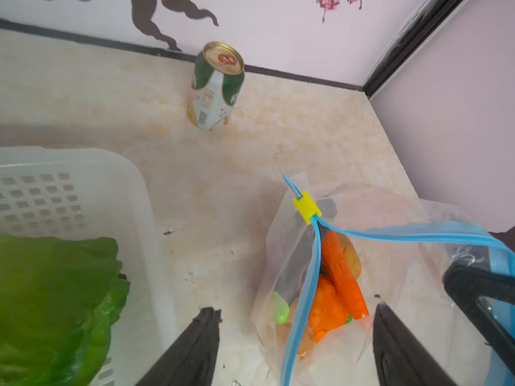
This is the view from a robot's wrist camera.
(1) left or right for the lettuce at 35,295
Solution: Left
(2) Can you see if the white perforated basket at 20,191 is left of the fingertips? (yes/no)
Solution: Yes
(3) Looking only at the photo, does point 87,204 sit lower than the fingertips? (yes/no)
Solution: No
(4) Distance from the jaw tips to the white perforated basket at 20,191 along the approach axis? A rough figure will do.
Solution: 12 centimeters
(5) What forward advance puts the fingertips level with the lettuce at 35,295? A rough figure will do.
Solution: 5 centimeters
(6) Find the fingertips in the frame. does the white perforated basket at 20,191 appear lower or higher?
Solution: Higher
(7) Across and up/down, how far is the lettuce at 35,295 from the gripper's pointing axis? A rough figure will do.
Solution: Left by 17 centimeters; down by 4 centimeters
